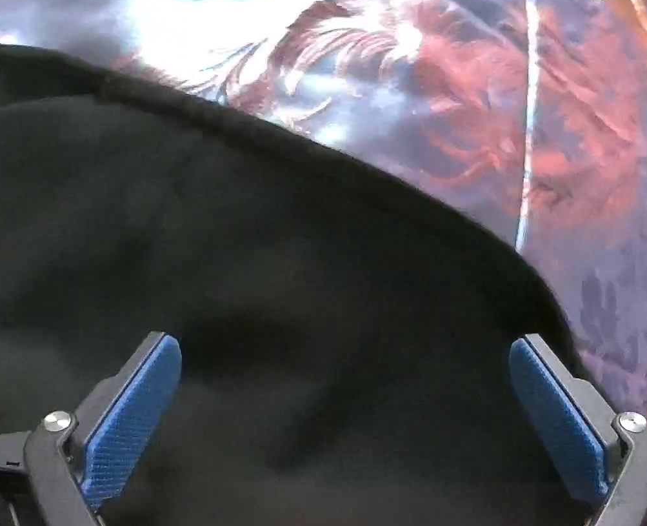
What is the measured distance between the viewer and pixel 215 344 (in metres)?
0.154

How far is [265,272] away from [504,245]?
0.119 metres

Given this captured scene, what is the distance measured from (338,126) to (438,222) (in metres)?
0.072

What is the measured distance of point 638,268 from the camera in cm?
27.2

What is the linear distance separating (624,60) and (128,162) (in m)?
0.609

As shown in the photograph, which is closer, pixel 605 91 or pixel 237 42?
pixel 237 42

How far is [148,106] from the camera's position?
159 millimetres

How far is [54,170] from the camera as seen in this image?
0.138m

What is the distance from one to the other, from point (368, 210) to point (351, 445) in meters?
0.104

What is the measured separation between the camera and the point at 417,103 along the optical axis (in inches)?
8.78

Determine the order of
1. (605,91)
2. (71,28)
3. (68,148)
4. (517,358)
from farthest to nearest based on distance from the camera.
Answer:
1. (605,91)
2. (71,28)
3. (68,148)
4. (517,358)

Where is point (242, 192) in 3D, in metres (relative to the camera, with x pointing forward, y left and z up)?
(0.163, 0.034, 0.029)

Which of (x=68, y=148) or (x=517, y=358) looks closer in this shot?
(x=517, y=358)

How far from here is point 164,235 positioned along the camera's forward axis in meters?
0.152

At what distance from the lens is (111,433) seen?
74mm

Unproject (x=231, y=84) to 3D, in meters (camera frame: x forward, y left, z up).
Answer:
(0.188, 0.049, 0.091)

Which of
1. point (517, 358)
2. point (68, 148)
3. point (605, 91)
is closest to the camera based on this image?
point (517, 358)

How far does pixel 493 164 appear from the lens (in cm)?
23.2

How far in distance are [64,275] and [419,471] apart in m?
0.174

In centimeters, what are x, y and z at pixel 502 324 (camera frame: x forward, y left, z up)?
(18.8, -9.1, -3.3)

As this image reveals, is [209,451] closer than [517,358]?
No

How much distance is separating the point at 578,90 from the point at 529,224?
0.653 ft

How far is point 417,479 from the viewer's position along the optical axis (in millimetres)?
160
